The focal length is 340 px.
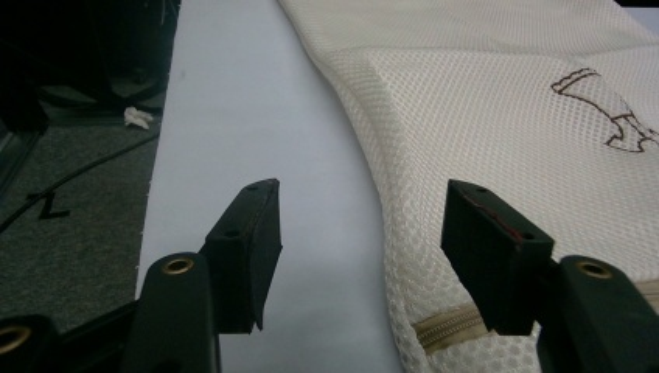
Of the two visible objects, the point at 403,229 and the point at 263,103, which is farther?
the point at 263,103

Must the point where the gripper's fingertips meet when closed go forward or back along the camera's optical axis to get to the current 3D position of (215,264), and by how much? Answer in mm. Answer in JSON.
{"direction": "back", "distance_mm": 43}

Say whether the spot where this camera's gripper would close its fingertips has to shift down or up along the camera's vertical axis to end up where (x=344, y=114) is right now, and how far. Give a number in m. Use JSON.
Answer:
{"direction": "up", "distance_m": 0.054}

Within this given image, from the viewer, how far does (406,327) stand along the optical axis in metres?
0.12

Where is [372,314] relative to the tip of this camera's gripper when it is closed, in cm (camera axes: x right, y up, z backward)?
(0.7, -4.2, -1.7)

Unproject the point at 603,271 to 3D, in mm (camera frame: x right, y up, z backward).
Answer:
(53, -16, -65)

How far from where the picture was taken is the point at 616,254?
0.16 metres

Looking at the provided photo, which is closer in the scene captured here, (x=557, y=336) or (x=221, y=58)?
(x=557, y=336)

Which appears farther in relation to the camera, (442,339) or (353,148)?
(353,148)

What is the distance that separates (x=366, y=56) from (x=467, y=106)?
80 millimetres

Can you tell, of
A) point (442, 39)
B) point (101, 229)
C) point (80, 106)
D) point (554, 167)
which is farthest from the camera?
point (80, 106)

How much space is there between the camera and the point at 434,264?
140 millimetres

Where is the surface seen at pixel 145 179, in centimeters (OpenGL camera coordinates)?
(-55.2, 2.2, -100.6)

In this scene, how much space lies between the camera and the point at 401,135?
19.4 centimetres

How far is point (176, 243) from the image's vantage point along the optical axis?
143mm

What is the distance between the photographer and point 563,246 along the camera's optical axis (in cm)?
15.9

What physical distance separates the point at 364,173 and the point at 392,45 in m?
0.16

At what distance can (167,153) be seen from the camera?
177mm

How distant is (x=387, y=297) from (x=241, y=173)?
9.3cm

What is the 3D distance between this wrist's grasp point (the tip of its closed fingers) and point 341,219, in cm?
4.6

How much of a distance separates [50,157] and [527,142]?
4.166 ft

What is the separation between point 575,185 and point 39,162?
1301 millimetres

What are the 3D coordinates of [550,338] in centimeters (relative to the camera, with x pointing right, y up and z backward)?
(4.4, -3.0, -6.6)

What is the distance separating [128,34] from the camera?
1157 millimetres

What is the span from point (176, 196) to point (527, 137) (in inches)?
8.36

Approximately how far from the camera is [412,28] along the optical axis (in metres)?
0.32

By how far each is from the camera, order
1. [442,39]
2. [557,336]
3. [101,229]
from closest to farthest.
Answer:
[557,336]
[442,39]
[101,229]
